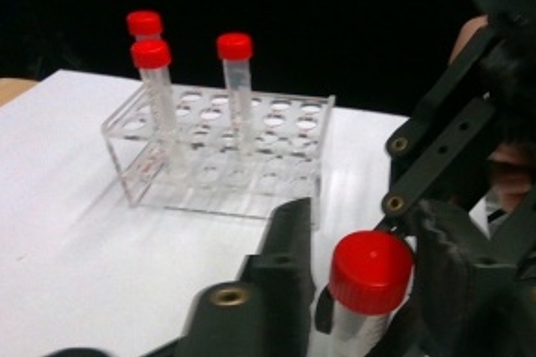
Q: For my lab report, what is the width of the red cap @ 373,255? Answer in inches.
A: ~0.8 in
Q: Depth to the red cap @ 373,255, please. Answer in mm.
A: ~105 mm
